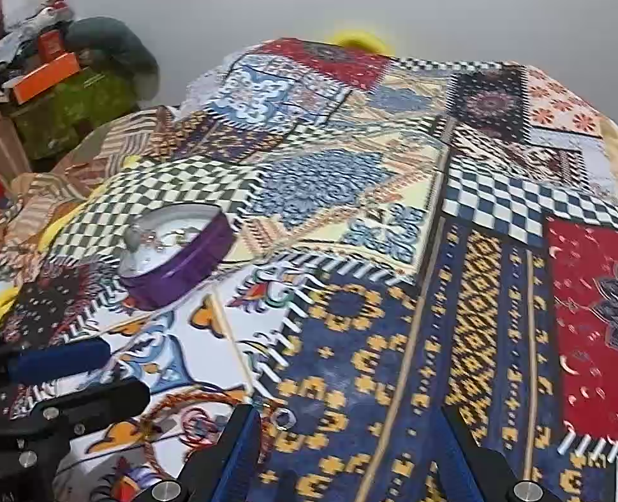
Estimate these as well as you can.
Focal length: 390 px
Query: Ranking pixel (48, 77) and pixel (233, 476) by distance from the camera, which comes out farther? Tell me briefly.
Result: It's pixel (48, 77).
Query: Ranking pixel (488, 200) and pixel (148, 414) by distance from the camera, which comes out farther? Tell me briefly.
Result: It's pixel (488, 200).
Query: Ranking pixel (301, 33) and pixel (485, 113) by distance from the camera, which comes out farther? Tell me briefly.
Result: It's pixel (301, 33).
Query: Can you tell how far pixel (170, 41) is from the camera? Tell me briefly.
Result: Around 147.6 cm.
